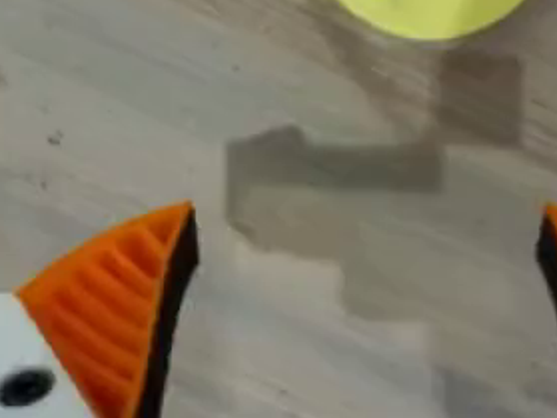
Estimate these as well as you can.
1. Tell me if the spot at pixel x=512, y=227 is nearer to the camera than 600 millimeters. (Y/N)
Y
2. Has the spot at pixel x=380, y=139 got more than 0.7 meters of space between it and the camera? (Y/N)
N
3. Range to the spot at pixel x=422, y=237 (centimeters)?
roughly 29.1 centimeters
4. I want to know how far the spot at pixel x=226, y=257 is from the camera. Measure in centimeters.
roughly 31.1 centimeters
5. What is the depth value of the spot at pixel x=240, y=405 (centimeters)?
roughly 33.3 centimeters
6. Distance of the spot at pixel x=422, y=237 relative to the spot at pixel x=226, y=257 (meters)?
roughly 0.082 meters
